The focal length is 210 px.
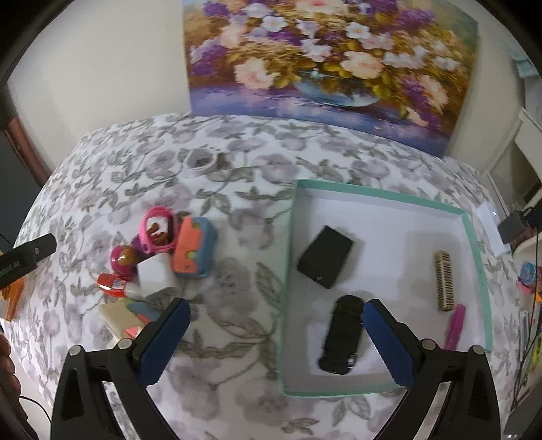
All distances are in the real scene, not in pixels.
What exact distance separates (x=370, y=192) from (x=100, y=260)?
15.17 inches

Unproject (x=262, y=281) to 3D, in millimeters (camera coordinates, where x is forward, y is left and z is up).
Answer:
(216, 13, -45)

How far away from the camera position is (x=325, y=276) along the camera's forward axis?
19.2 centimetres

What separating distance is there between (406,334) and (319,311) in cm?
13.3

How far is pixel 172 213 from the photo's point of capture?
0.240 m

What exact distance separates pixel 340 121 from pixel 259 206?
26.6 cm

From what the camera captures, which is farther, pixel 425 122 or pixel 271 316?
pixel 425 122

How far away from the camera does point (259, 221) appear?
25.2 centimetres

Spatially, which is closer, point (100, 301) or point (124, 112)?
point (100, 301)

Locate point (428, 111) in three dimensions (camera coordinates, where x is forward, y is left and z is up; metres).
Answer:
(0.278, -0.314, 0.261)

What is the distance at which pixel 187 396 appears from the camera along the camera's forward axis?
5.98 inches

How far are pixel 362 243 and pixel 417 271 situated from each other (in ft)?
0.277

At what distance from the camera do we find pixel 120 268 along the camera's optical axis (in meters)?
0.191

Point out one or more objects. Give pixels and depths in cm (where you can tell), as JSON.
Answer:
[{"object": "teal-rimmed white tray", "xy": [474, 244]}, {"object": "patterned gold bar", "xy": [444, 280], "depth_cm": 19.4}, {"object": "white tape roll", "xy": [201, 158], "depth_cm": 30.8}, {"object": "pink lighter", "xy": [454, 326]}, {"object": "black toy car", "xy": [342, 333], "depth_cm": 16.4}, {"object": "flower painting", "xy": [325, 57]}]

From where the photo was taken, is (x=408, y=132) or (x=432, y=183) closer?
(x=432, y=183)

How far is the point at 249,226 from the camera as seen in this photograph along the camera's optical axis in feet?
0.814

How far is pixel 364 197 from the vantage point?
0.254m

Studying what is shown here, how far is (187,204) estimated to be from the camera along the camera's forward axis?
0.869ft
